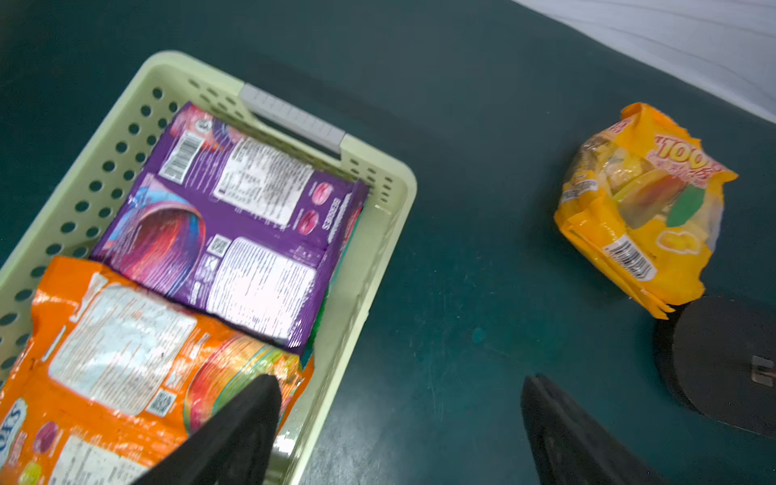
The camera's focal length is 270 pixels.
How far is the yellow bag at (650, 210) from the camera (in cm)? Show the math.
Actual span ≈ 14.7 cm
Edge pixels: (599, 269), (703, 151)
Span in pixels = √((703 - 599)² + (269 - 151)²) = 157 px
Depth = focal length × actual span / span in pixels = 270 × 14.7 / 157 = 25.3 cm
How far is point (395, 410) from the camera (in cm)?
25.8
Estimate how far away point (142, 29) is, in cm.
28.6
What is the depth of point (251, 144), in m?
0.216
